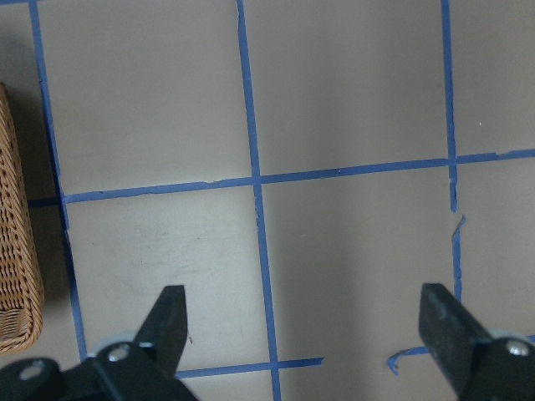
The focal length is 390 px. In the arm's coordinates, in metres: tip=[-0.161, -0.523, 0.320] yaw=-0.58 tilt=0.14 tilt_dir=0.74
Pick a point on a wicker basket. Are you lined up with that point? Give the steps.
Wicker basket: at (21, 284)
Where the gripper would land: (281, 212)
Error right in the image ≈ -0.313 m
Error up in the image ≈ -0.079 m
Image right, in the arm's axes = (cos(yaw), sin(yaw)) = (cos(-0.58), sin(-0.58)) = (0.836, -0.548)
Image up, in the arm's axes = (-sin(yaw), cos(yaw)) = (0.548, 0.836)
Move = error right × image right + error up × image up = -0.313 × (0.836, -0.548) + (-0.079) × (0.548, 0.836) = (-0.305, 0.105) m
Target = tip + move = (-0.161, -0.523) + (-0.305, 0.105) = (-0.466, -0.418) m
Distance to move = √((-0.305)² + 0.105²) = 0.323 m
Lined up (within 0.02 m)? 0.323 ≥ 0.02, so no
